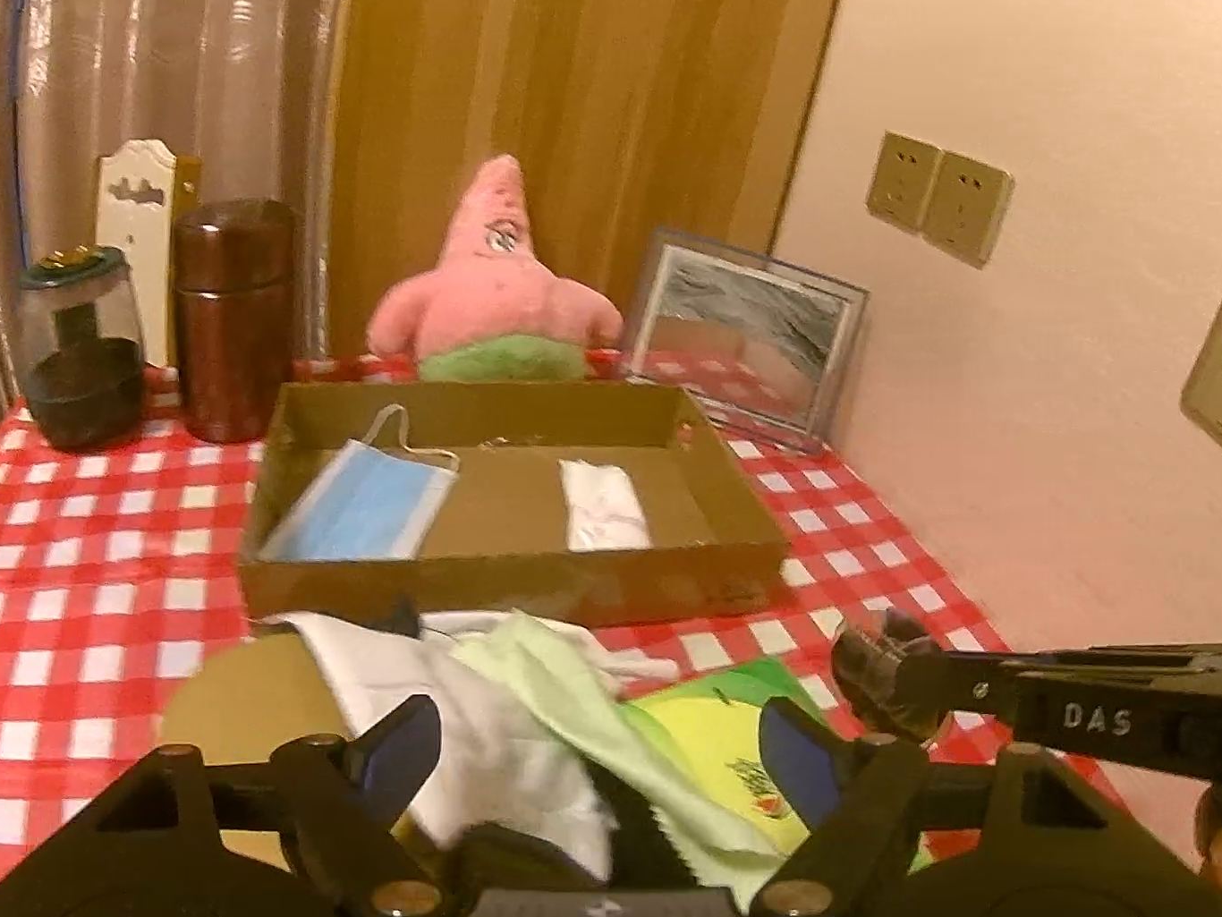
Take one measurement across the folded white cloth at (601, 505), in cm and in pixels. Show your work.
Physical size: about 5.3 cm
Edge pixels: (567, 507), (638, 503)
Apparent size = sqrt((638 - 567)^2 + (507 - 503)^2) = 71 px
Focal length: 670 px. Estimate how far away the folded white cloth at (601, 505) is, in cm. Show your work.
Distance from the camera = focal length * physical size / apparent size = 670 * 5.3 / 71 = 50.0 cm
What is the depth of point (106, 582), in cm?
36.3
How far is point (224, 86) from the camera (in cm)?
97.2
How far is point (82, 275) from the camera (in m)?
0.38
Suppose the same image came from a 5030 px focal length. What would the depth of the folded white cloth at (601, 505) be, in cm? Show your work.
Distance from the camera = focal length * physical size / apparent size = 5030 * 5.3 / 71 = 375.5 cm
